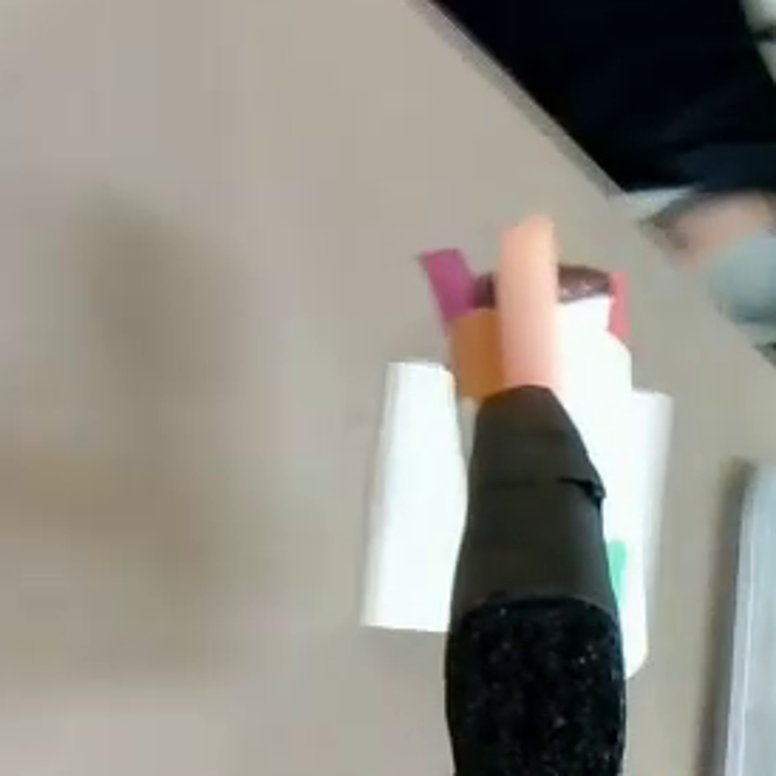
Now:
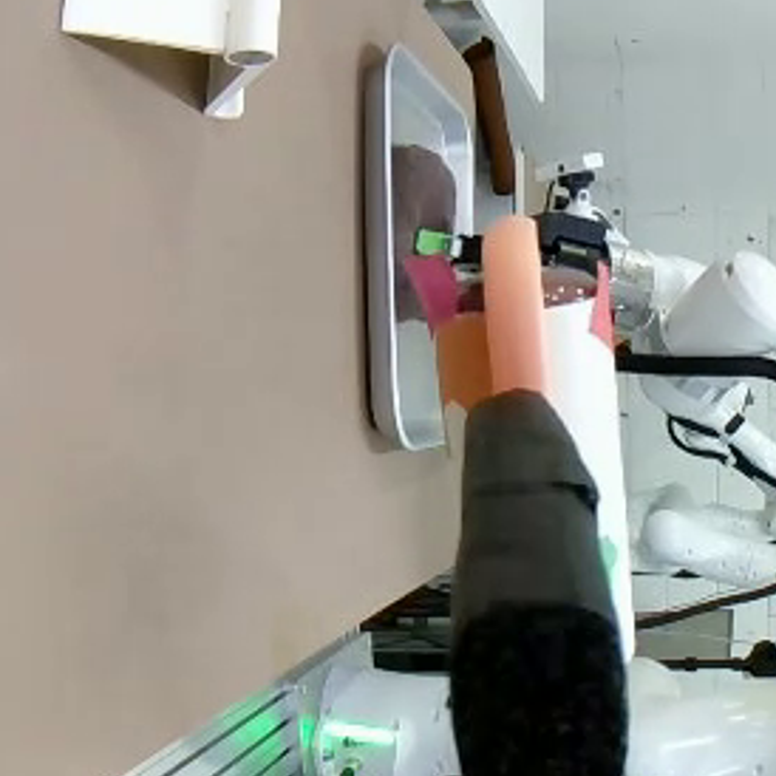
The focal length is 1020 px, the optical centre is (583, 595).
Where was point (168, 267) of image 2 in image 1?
out of view
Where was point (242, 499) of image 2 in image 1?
out of view
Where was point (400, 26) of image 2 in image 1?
[761, 421]
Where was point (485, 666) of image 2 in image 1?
on the gripper
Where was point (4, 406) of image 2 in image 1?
out of view
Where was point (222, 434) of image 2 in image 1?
out of view
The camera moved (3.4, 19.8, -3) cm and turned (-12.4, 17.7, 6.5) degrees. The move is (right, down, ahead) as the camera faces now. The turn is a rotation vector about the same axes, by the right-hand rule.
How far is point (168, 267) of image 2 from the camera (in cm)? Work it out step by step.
Match in image 1: out of view, so can't triangulate
Estimated depth ≈ 49.5 cm
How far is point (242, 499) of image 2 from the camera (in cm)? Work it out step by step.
Match in image 1: out of view, so can't triangulate
Estimated depth ≈ 60.3 cm
